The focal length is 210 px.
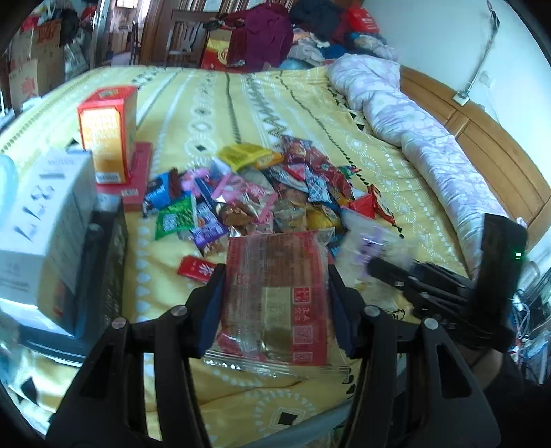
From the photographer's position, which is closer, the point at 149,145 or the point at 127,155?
the point at 127,155

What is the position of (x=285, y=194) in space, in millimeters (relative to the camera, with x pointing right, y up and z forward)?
(24, 43, 363)

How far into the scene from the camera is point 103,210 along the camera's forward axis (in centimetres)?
16.8

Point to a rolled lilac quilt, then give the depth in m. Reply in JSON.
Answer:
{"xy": [413, 138], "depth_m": 0.600}

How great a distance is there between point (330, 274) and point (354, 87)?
1033mm

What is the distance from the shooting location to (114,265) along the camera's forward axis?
171mm

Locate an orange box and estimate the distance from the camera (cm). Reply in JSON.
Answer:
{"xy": [107, 134], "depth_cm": 19.4}

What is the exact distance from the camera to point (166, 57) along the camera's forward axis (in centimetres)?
123.8

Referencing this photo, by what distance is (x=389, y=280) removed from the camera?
0.520ft

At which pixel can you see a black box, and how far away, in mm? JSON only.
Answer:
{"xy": [103, 276], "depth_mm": 142}

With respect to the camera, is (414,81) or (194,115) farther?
(414,81)

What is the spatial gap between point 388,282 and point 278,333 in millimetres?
125

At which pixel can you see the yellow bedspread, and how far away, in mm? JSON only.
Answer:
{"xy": [262, 103], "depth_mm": 700}

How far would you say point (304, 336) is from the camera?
0.267 ft

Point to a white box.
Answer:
(45,227)

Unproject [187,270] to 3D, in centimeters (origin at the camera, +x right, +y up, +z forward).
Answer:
(-10.0, -6.0, 22.9)

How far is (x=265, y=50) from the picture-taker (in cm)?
115.6

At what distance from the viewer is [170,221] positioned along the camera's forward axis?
248 millimetres

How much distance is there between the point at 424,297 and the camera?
0.121 meters

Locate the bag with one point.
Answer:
(365, 241)

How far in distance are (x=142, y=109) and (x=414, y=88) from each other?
1.464m

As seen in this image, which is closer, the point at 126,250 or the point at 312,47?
the point at 126,250

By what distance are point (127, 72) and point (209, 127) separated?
736mm
